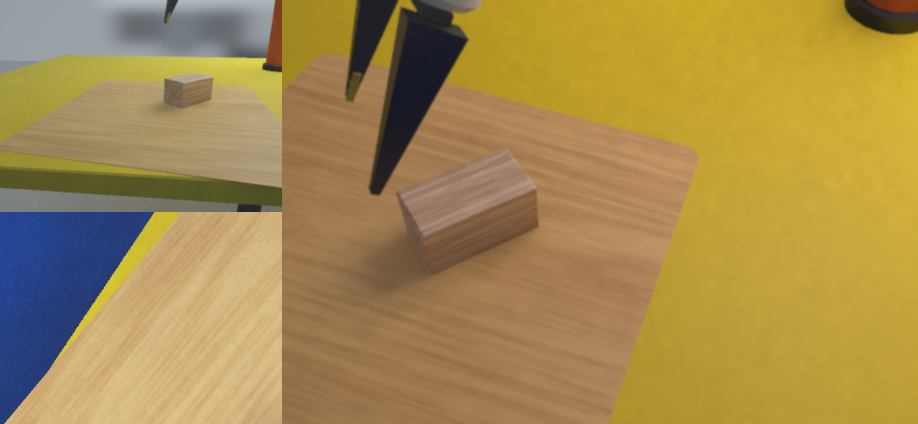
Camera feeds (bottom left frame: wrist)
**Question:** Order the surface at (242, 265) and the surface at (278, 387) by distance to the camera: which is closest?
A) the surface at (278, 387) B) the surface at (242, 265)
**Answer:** A) the surface at (278, 387)

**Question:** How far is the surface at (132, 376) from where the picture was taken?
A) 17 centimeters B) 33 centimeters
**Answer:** B) 33 centimeters

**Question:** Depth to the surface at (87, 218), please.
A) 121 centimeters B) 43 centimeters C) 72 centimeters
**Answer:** C) 72 centimeters

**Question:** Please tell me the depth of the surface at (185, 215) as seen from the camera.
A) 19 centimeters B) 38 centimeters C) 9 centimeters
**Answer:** B) 38 centimeters

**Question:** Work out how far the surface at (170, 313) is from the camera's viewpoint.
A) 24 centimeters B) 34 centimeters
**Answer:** B) 34 centimeters

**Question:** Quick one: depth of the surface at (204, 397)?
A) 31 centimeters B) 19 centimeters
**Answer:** A) 31 centimeters

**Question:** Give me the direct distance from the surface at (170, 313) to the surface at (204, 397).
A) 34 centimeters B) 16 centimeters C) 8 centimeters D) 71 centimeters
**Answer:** C) 8 centimeters

